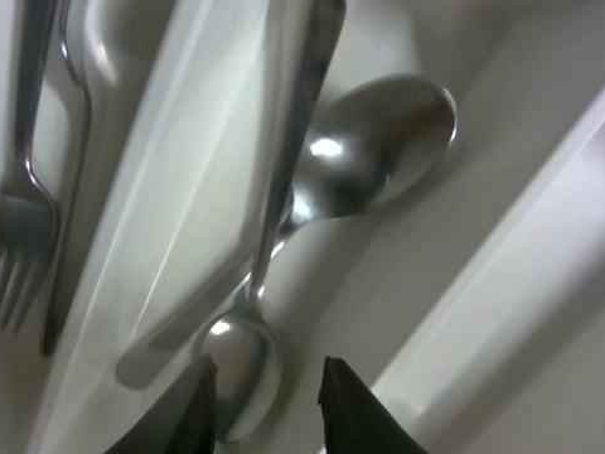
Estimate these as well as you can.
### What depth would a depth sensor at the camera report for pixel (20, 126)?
~5.9 in

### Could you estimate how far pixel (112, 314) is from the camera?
~6.9 in

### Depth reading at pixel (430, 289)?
~6.8 in

